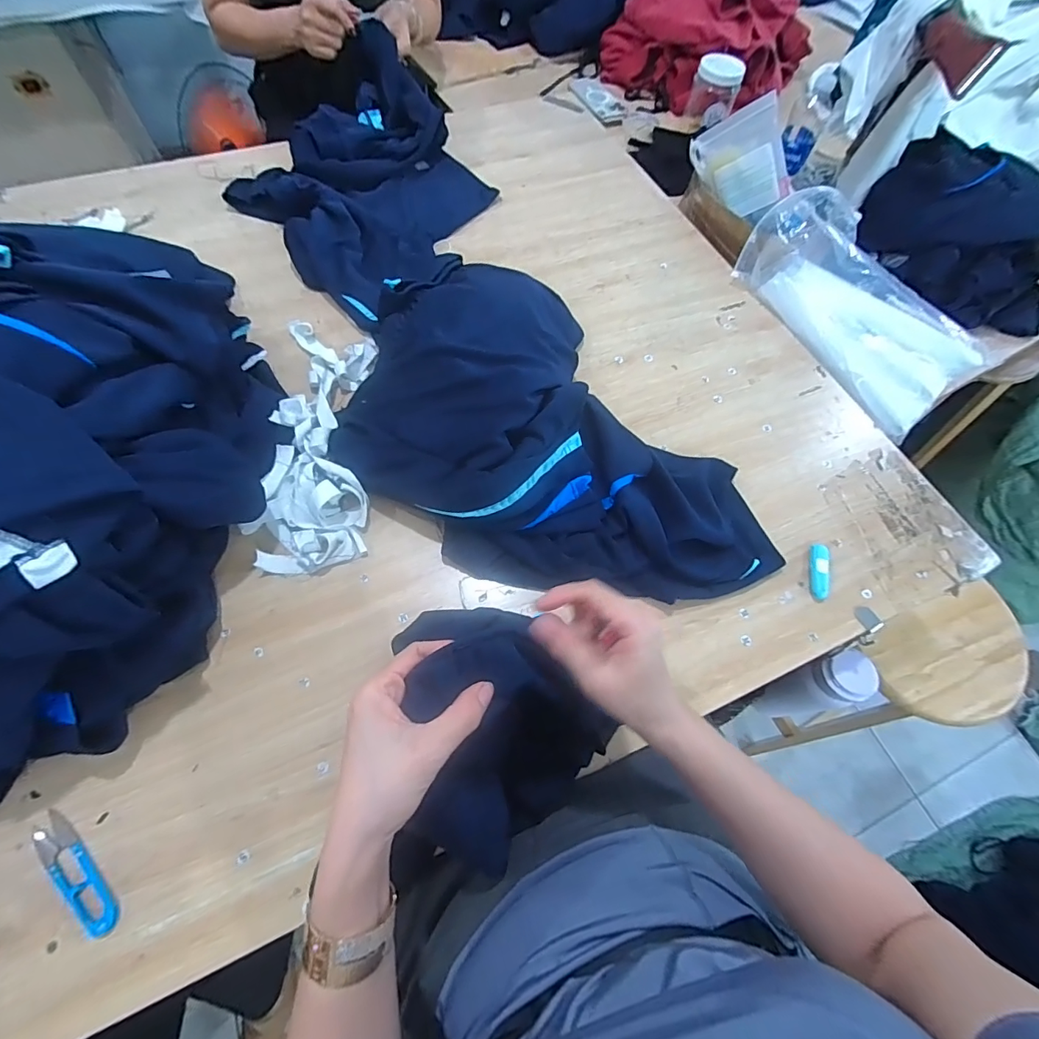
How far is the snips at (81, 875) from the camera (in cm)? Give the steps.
Edge pixels: (43, 827), (110, 933)
Real span across the line of sight ≈ 11.3 cm
Apparent span = √((110 - 43)² + (933 - 827)²) = 125 px
Focal length ≈ 460 px
Depth = focal length × real span / apparent span = 460 × 11.3 / 125 = 41.6 cm
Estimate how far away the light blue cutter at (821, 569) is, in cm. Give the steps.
Edge pixels: (820, 543), (819, 601)
Real span across the line of sight ≈ 6.9 cm
Apparent span = √((820 - 819)² + (601 - 543)²) = 58 px
Depth = focal length × real span / apparent span = 460 × 6.9 / 58 = 54.7 cm
